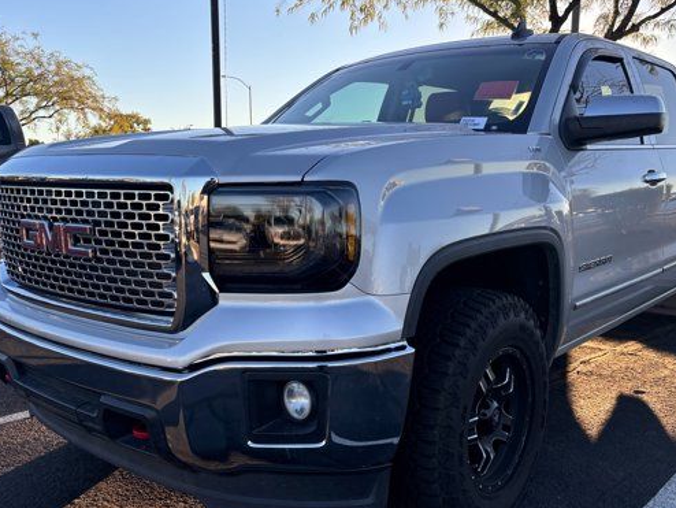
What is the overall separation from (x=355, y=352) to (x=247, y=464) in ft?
1.45

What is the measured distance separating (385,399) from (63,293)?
118 cm

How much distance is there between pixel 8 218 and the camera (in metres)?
2.66

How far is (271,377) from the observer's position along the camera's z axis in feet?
6.09

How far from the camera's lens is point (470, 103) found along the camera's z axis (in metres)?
3.20

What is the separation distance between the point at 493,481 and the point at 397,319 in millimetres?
943

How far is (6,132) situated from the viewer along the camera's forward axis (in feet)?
35.4

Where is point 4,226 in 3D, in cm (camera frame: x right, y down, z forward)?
(-127, -10, 272)

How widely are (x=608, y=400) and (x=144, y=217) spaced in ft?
9.86

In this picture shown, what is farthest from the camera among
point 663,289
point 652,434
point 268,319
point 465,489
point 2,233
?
point 663,289

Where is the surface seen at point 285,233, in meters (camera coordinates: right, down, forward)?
(-0.14, -0.06, 1.92)

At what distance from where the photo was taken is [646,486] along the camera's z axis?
9.32 ft

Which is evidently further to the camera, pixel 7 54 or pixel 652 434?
pixel 7 54

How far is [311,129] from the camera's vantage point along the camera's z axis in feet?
8.23

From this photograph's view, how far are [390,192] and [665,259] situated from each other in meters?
2.61

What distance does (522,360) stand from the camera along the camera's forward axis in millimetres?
2549

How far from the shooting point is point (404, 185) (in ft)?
6.73

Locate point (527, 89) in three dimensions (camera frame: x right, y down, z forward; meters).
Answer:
(0.85, -0.73, 3.07)

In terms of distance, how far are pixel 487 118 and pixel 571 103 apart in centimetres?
40

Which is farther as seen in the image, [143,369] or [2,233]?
[2,233]

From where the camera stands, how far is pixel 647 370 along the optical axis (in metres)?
4.51

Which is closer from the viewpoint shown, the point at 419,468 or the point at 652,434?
the point at 419,468

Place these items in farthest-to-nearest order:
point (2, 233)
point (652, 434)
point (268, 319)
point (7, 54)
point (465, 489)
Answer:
point (7, 54)
point (652, 434)
point (2, 233)
point (465, 489)
point (268, 319)
